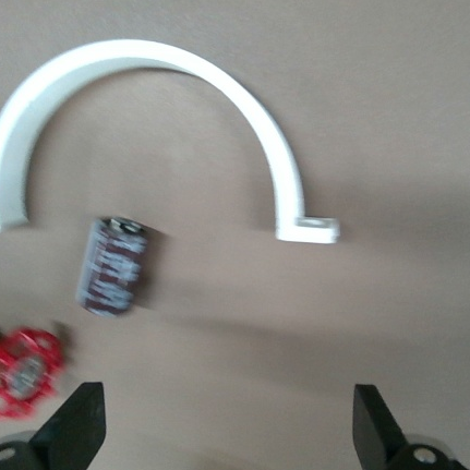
Sorting detections by x ascending, would the white curved clip come after or before an object sitting exactly at the image centre?
before
Which of the electrolytic capacitor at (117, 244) or the white curved clip would a wiper moving upward from the image's bottom border reach sooner?
the electrolytic capacitor
